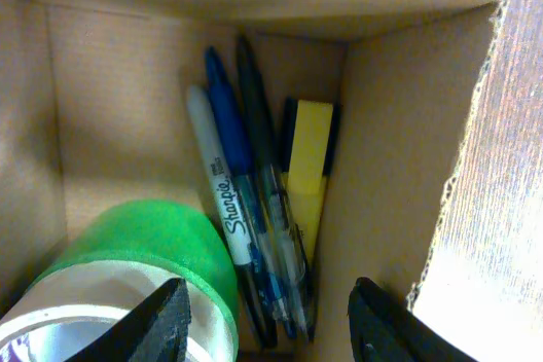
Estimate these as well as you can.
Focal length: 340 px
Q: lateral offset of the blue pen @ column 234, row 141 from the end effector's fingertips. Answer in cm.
Left by 1.8 cm.
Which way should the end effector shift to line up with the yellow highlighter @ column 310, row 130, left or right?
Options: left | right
right
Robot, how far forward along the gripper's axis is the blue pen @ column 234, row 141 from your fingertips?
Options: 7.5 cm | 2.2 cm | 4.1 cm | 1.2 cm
7.5 cm
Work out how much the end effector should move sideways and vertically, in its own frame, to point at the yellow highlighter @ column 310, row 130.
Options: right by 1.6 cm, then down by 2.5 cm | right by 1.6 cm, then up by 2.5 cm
right by 1.6 cm, then up by 2.5 cm
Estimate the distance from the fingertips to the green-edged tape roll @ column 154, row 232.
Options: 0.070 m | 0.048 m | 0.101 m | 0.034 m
0.070 m
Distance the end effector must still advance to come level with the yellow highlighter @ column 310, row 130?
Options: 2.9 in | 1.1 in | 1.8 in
2.9 in
